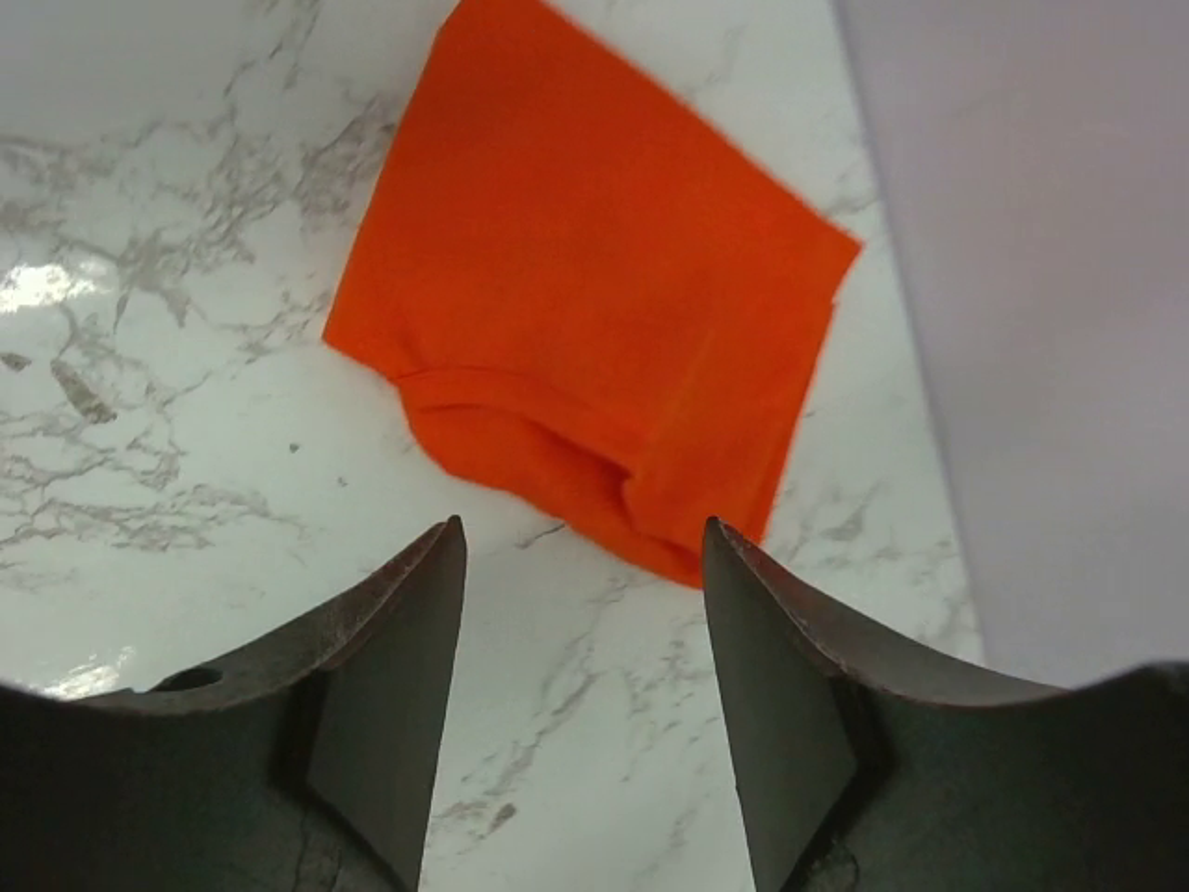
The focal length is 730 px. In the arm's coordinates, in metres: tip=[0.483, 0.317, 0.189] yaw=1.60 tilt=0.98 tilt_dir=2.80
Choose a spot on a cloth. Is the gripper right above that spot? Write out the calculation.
Cloth: at (587, 296)
Going straight down, the gripper lands at: (391, 508)
Error right in the picture ≈ 0.067 m
Error up in the picture ≈ 0.085 m
Picture right, in the arm's axes = (cos(yaw), sin(yaw)) = (cos(1.60), sin(1.60)) = (-0.029, 1.000)
Picture up, in the arm's axes = (-sin(yaw), cos(yaw)) = (-1.000, -0.029)
Move = error right × picture right + error up × picture up = 0.067 × (-0.029, 1.000) + 0.085 × (-1.000, -0.029) = (-0.087, 0.065) m
Goal = tip + move = (0.483, 0.317) + (-0.087, 0.065) = (0.396, 0.382) m
Distance to move = √((-0.087)² + 0.065²) = 0.109 m
Lined up (within 0.02 m)? 0.109 ≥ 0.02, so no
